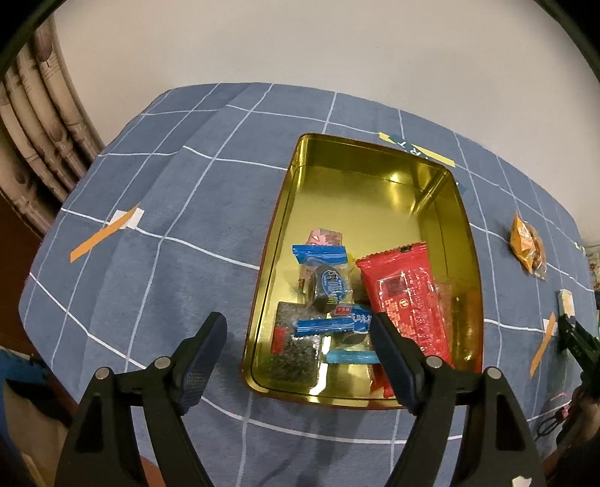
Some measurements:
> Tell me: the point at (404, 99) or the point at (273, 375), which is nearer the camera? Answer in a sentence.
When the point at (404, 99) and the point at (273, 375) are compared by distance to the camera, the closer is the point at (273, 375).
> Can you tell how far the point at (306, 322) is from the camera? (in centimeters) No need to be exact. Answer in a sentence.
The depth of the point at (306, 322) is 14 cm.
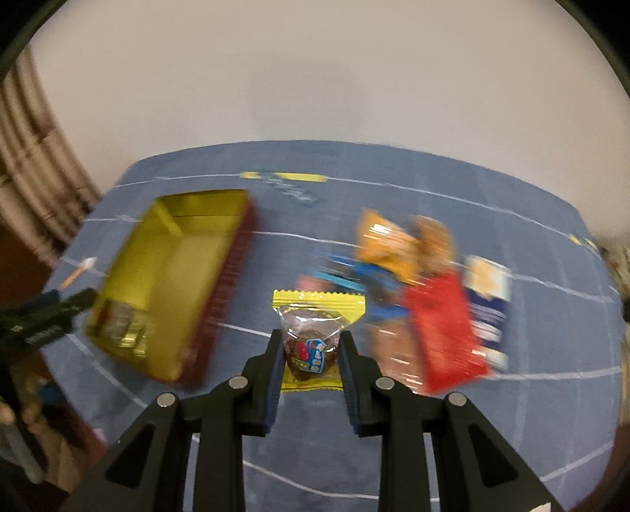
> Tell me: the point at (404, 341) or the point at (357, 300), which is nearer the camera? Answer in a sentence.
When the point at (404, 341) and the point at (357, 300) are compared by distance to the camera, the closer is the point at (357, 300).
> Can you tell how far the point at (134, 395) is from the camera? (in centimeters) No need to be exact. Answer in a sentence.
The depth of the point at (134, 395) is 19 cm.
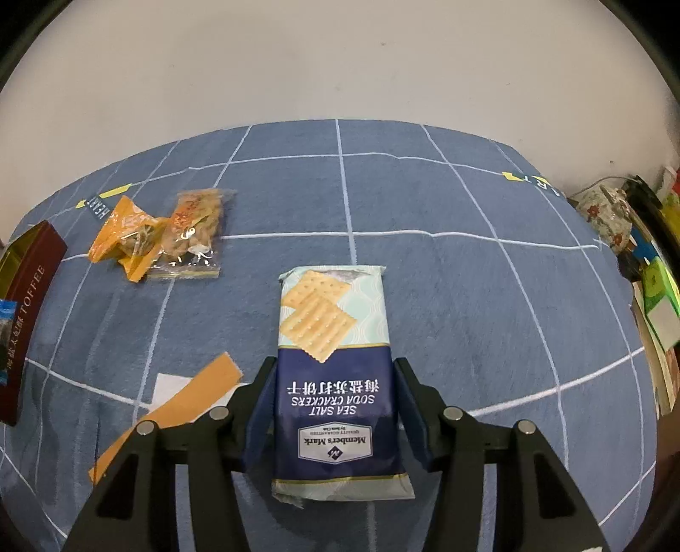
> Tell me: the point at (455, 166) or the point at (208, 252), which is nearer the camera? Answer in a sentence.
When the point at (455, 166) and the point at (208, 252) are compared by distance to the camera, the closer is the point at (208, 252).
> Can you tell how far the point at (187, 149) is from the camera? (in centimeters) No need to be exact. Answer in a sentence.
The depth of the point at (187, 149) is 28 cm.
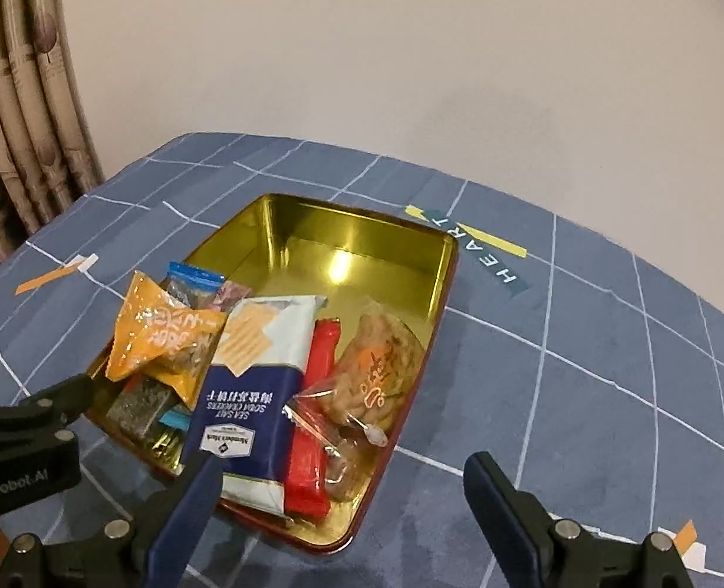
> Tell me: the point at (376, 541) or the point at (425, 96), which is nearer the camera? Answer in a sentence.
When the point at (376, 541) and the point at (425, 96) are compared by distance to the camera, the closer is the point at (376, 541).
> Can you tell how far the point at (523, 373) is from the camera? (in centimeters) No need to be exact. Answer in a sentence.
The depth of the point at (523, 373) is 24 cm.
